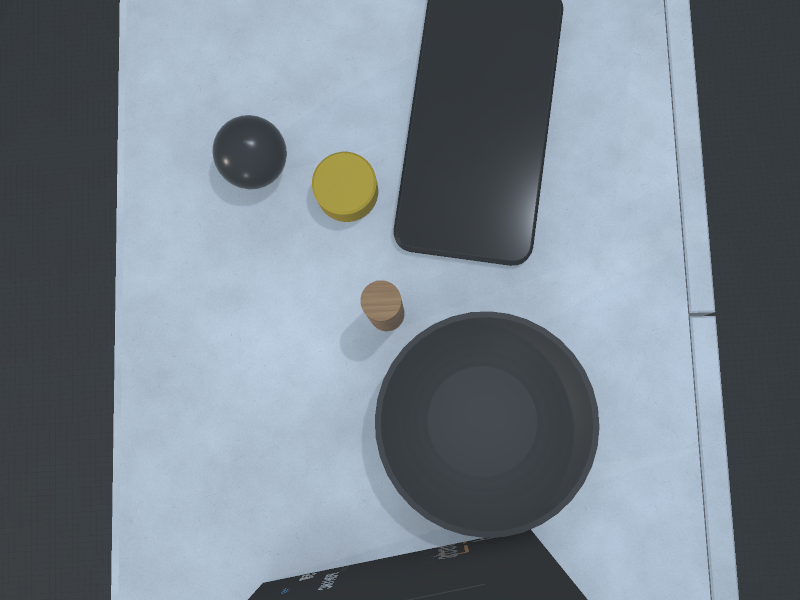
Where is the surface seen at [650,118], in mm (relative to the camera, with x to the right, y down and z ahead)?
(141, -102, 447)

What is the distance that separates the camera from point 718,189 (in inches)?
68.88

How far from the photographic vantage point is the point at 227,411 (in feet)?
1.424

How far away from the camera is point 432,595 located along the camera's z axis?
1.045ft

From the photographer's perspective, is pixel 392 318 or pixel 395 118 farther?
pixel 395 118

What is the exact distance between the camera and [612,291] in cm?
43.5

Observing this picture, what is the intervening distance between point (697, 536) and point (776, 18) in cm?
172.1

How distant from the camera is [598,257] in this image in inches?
17.25

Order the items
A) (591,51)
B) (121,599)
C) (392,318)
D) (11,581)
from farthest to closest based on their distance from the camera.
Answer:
(11,581) > (591,51) > (121,599) > (392,318)

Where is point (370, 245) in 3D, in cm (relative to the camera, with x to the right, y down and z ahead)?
(-1.6, -3.0, 44.3)

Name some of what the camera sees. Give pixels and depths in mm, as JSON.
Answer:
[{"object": "cylinder", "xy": [383, 305], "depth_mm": 381}]

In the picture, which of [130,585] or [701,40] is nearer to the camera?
[130,585]

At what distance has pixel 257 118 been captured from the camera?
422 millimetres

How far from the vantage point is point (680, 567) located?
16.37 inches

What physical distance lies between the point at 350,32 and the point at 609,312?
21.8 cm

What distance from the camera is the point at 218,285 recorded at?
44.3 cm

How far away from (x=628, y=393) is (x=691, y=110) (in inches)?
6.44

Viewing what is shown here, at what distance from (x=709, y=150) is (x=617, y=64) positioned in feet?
4.723
